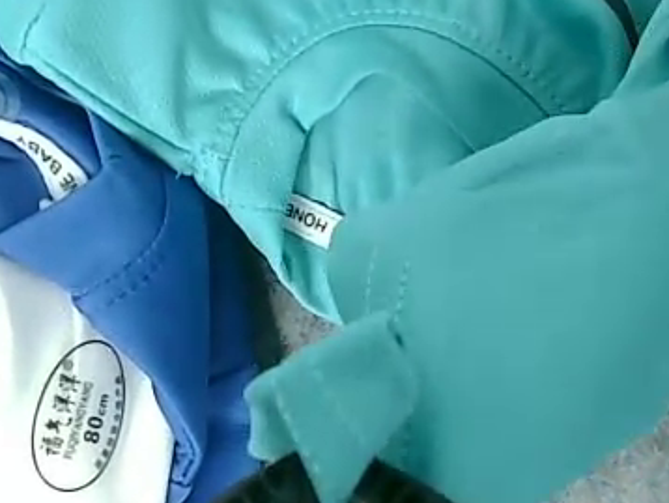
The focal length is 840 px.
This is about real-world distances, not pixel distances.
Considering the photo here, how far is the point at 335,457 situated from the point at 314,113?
0.107 meters

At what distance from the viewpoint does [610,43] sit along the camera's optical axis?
207 millimetres

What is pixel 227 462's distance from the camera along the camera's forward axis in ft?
0.680

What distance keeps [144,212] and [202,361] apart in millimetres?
37

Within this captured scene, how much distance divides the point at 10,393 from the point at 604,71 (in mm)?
154

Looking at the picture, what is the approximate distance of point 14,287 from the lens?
0.582ft

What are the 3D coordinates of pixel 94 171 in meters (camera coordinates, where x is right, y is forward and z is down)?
(-0.052, 0.189, -0.017)

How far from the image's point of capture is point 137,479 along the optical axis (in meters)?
0.191

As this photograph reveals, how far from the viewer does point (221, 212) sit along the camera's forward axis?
0.226 metres

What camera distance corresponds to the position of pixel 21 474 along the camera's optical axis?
0.178 metres

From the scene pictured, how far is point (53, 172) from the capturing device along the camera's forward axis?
0.192 metres

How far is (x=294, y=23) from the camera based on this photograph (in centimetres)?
20.5

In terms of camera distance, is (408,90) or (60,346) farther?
(408,90)

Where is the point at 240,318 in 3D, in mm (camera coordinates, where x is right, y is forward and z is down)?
(-25, 228, 18)

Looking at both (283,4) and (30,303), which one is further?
(283,4)

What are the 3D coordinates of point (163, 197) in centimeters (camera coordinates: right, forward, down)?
(-3.8, 19.2, -1.2)

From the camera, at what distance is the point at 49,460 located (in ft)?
0.588

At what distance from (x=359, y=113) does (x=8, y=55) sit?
0.078 m

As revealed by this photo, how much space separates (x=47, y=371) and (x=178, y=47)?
7.7 centimetres

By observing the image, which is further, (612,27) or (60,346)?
(612,27)
